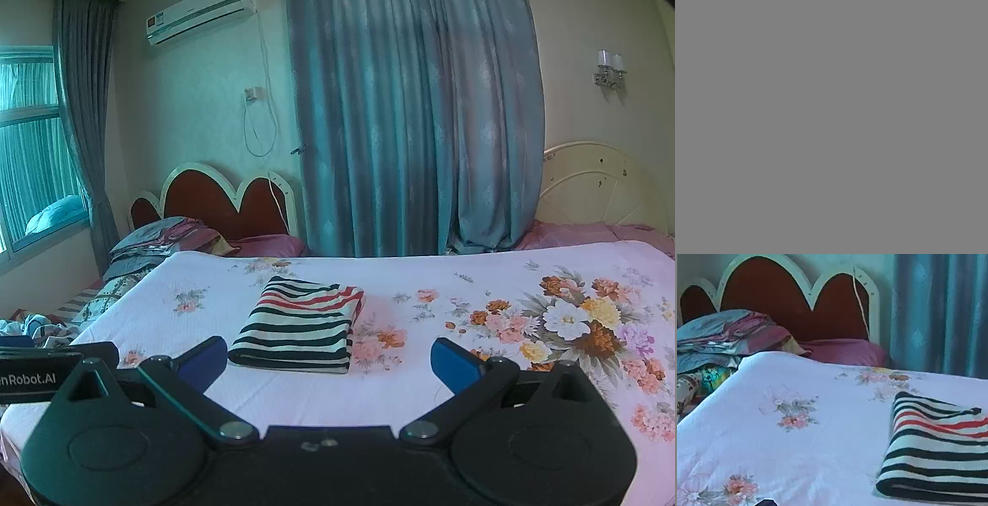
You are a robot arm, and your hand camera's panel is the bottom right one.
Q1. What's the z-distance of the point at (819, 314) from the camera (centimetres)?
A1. Close to 205.5 cm.

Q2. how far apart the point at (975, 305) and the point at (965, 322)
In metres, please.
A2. Approximately 0.112 m.

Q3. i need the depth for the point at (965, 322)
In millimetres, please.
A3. Approximately 1776 mm.

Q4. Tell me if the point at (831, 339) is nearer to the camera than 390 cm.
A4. Yes

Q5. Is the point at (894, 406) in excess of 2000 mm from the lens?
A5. No

